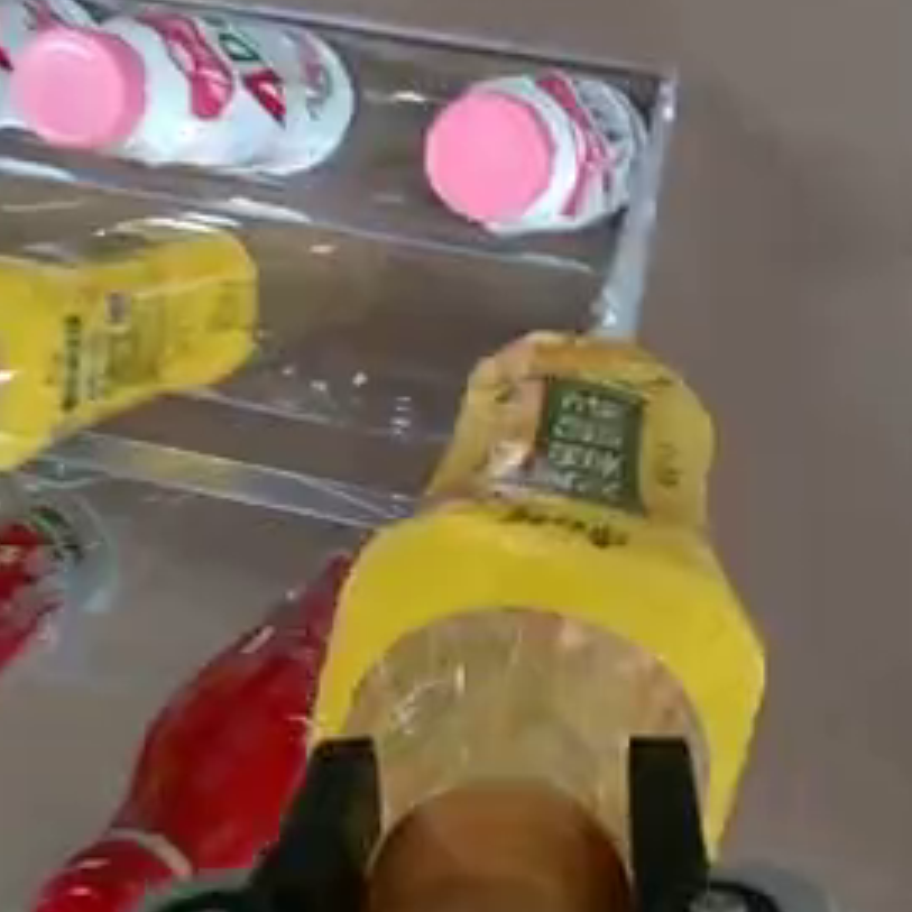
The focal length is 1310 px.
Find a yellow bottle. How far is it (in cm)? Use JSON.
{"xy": [550, 617], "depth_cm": 17.2}
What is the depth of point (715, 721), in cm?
17.7
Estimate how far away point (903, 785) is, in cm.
62.3
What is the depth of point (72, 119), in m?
0.423
